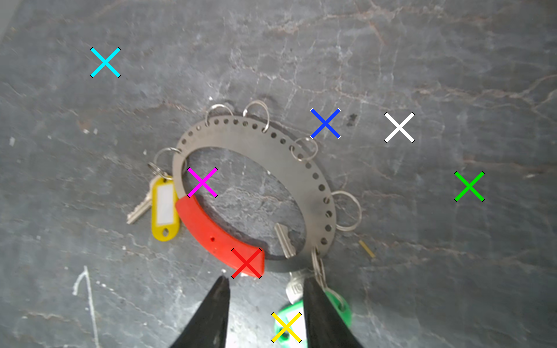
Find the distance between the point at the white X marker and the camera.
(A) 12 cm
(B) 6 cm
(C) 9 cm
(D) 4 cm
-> A
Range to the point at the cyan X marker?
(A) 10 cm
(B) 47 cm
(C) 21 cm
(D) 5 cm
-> C
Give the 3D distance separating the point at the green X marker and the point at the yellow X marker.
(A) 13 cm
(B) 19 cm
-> A
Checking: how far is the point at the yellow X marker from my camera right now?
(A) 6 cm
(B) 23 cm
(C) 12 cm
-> C
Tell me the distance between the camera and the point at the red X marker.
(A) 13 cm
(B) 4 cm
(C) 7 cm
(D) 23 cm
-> A
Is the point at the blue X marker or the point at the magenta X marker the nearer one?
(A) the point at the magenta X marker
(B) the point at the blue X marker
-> B
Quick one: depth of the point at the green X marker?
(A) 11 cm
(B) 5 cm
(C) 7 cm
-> A
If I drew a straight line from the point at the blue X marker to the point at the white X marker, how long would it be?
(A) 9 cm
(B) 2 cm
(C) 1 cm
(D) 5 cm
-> D
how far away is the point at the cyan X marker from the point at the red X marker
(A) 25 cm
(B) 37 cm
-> A
